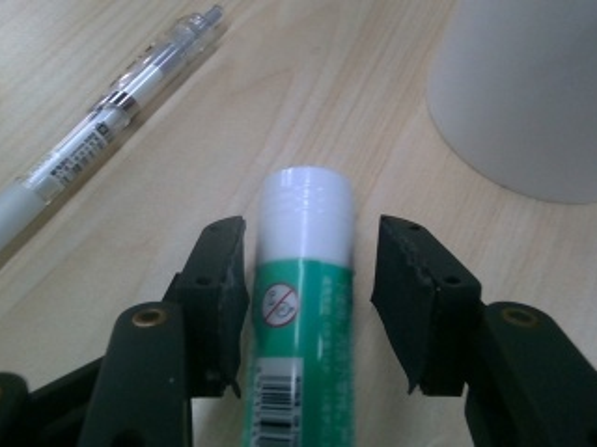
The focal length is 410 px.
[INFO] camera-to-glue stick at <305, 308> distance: 9cm
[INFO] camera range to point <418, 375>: 7cm
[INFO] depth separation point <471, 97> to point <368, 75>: 3cm
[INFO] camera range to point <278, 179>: 10cm
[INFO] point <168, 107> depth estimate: 14cm
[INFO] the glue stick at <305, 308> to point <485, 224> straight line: 7cm
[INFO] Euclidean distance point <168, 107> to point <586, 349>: 15cm
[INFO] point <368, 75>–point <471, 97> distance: 4cm
